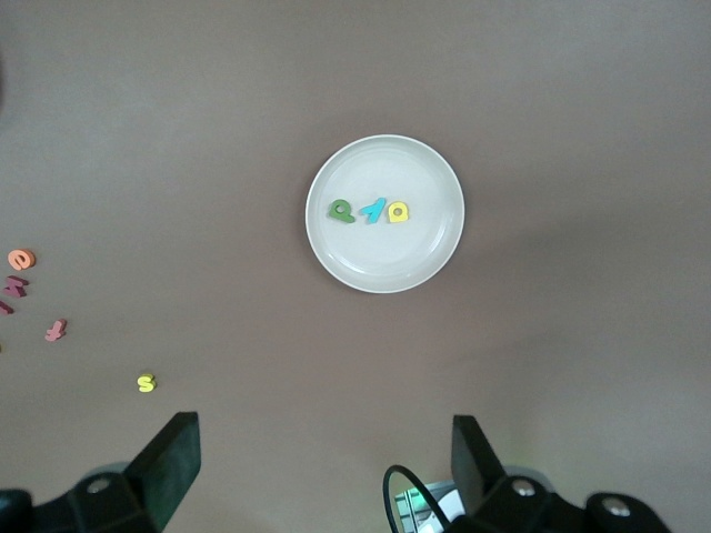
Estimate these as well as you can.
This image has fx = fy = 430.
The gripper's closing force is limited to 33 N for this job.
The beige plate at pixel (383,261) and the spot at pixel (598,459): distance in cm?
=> 49.7cm
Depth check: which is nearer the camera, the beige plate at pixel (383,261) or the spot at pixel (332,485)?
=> The beige plate at pixel (383,261)
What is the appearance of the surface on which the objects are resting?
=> The objects rest on a plain, smooth, greyish-brown surface.
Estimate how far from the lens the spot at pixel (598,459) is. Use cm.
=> 69.5cm
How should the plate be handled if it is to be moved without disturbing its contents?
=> It should be gripped by the rim, kept level and moved slowly so that the pieces on it do not slide.
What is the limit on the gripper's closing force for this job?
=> The gripper's closing force is limited to 33 N.
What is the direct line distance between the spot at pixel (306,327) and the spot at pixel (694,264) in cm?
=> 55.4cm
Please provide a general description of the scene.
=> A round, pale plate holding three colourful letter-shaped pieces rests on a plain surface. Several more small, colourful pieces lie towards the left side of the view. Dark mechanical parts, which appear to belong to the gripper, are visible along the bottom edge.
